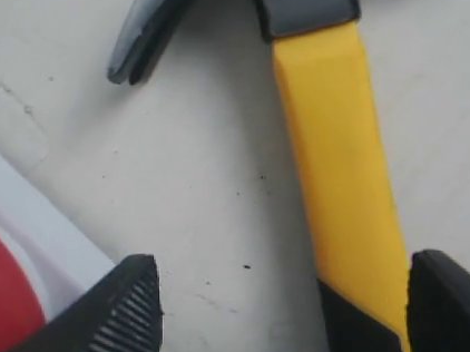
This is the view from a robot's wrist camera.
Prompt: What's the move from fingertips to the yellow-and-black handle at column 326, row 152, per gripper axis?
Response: right 1.1 centimetres, then up 2.1 centimetres, then forward 3.2 centimetres

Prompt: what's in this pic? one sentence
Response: A close-up of a tool with a yellow and black handle on a pale, marked surface, with black gripper fingers at the bottom and a red and white object at the left edge.

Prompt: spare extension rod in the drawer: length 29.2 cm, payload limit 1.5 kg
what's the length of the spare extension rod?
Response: The spare extension rod is 29.2 cm long.

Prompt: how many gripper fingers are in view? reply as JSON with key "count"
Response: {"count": 2}

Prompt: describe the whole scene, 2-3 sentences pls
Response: A tool with a yellow and black handle lies on a pale grey surface dotted with small dark marks, and a dark part extends at the upper left. A red and white object is partly in view at the lower left. Two dark gripper fingers reach in from the bottom corners.

